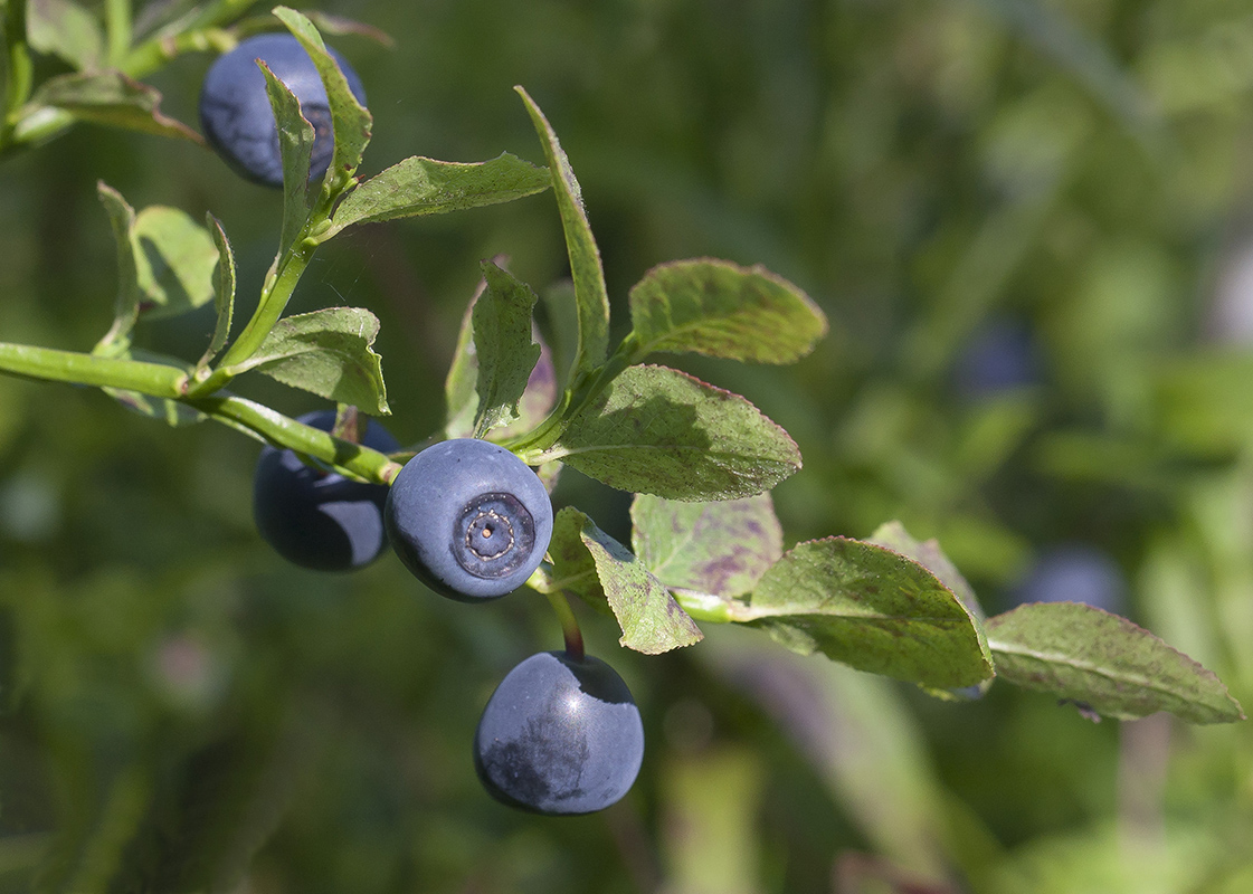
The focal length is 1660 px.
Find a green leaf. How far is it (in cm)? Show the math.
Pixel: (577, 249)
Endpoints: (519, 86), (599, 364)
Apparent span = sqrt((599 - 519)**2 + (364 - 86)**2) = 289 px
True span ~ 1.2 cm
Depth = focal length * true span / apparent span = 1660 * 1.2 / 289 = 6.9 cm
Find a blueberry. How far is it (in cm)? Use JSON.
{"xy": [559, 736], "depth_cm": 8.0}
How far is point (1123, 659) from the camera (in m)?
0.079
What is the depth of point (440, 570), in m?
0.073
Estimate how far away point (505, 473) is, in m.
0.073
